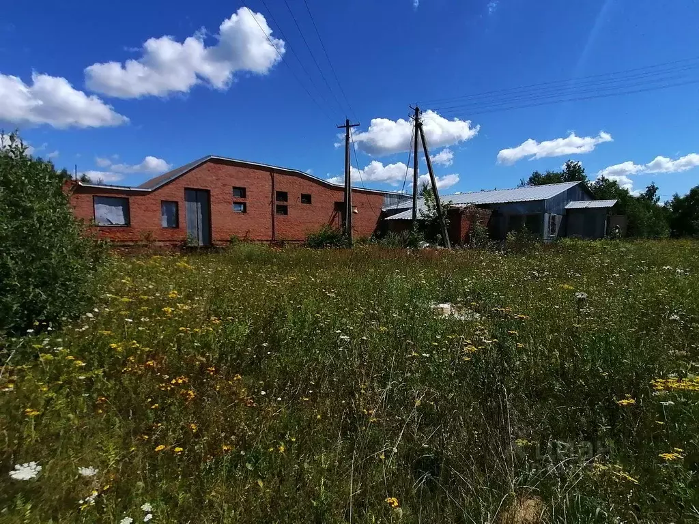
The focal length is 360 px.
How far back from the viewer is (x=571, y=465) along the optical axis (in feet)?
6.59

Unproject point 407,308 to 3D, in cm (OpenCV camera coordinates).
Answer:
(84, 67, 514)

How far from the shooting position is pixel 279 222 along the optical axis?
73.9ft

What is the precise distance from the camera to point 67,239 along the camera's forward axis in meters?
4.18

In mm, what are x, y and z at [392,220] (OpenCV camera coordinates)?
(3289, -3186, 27000)

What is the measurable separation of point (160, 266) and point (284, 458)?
793 centimetres

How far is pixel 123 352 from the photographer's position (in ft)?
10.9

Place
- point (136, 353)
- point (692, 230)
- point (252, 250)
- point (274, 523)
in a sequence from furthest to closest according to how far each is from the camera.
point (692, 230) → point (252, 250) → point (136, 353) → point (274, 523)

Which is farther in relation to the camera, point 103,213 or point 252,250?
point 103,213

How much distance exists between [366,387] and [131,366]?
6.85 ft

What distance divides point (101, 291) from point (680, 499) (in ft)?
19.8

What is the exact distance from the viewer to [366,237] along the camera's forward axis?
26.3m

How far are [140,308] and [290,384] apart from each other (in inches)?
106

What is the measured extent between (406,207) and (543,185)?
1008 cm

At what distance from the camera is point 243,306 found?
518 cm

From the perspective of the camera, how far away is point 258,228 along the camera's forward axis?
2166cm

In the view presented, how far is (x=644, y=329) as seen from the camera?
400 centimetres

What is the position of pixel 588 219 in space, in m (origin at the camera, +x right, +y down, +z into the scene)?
(16.20, -2.89, 24.09)

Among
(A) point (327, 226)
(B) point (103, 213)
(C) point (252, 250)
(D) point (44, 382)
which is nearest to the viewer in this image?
(D) point (44, 382)

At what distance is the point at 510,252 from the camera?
43.1ft

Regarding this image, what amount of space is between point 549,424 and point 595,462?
669 millimetres

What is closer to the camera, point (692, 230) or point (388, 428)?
point (388, 428)

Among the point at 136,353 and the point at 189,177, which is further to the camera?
the point at 189,177
